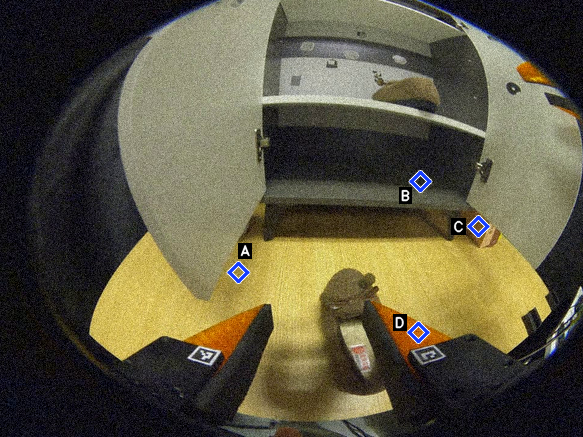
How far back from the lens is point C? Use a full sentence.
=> From the viewpoint of this photo, point C is 350 mm away.
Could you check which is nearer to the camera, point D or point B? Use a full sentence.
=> Between point D and point B, the one that comes first in depth is point D.
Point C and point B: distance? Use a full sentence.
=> A straight line from point C to point B would be 242 mm long.
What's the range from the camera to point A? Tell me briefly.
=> Point A lies at roughly 343 mm from the camera.
